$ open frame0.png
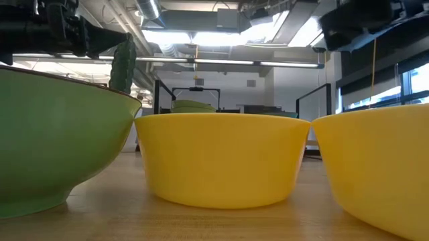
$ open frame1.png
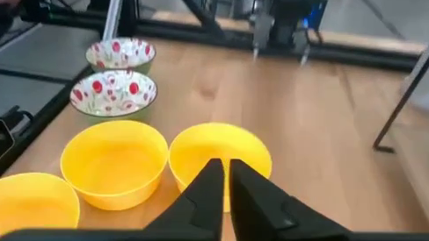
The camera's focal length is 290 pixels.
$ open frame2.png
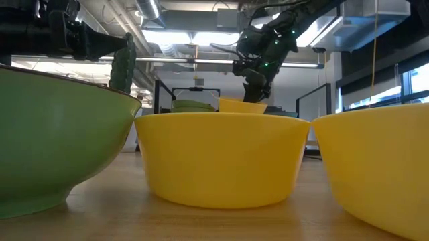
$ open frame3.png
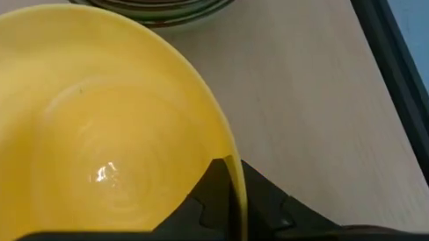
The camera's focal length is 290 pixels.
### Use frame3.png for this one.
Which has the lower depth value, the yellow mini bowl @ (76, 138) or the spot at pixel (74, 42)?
The spot at pixel (74, 42), it seems.

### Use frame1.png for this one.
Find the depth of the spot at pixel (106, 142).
36.3 centimetres.

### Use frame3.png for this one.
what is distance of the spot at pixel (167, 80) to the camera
The spot at pixel (167, 80) sits about 11.6 centimetres away.

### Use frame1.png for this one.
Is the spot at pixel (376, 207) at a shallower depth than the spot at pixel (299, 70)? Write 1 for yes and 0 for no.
1

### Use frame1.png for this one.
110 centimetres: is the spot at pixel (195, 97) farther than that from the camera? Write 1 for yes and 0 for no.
0

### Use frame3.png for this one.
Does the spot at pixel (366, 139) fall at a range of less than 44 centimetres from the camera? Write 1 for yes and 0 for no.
1

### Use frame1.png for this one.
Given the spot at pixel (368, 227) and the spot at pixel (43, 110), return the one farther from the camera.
The spot at pixel (43, 110) is further.

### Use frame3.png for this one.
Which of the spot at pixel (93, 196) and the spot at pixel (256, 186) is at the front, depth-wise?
The spot at pixel (256, 186) is in front.

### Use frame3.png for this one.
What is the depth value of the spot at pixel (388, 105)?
Roughly 20.6 centimetres from the viewpoint.

